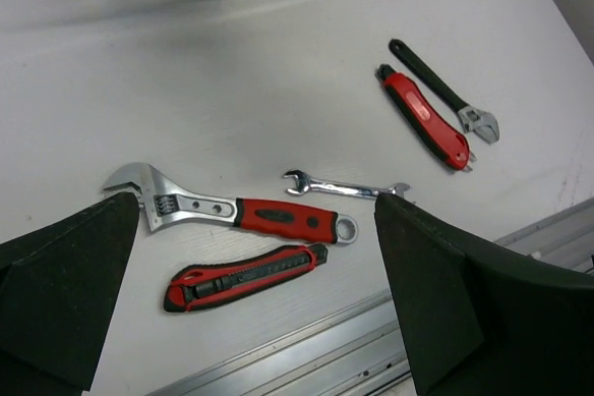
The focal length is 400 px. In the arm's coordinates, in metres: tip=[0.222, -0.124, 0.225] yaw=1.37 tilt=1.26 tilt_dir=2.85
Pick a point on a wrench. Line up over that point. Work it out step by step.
Wrench: at (284, 218)
Where the gripper would land: (197, 263)
Gap right in the picture ≈ 0.082 m
Gap up in the picture ≈ 0.045 m
Picture right, in the arm's axes = (cos(yaw), sin(yaw)) = (cos(1.37), sin(1.37)) = (0.199, 0.980)
Picture up, in the arm's axes = (-sin(yaw), cos(yaw)) = (-0.980, 0.199)
Move = gap right × picture right + gap up × picture up = 0.082 × (0.199, 0.980) + 0.045 × (-0.980, 0.199) = (-0.028, 0.089) m
Target = tip + move = (0.222, -0.124) + (-0.028, 0.089) = (0.194, -0.035) m
Length of the move = √((-0.028)² + 0.089²) = 0.093 m
Lined up to begin with (within 0.02 m)? 0.093 ≥ 0.02, so no
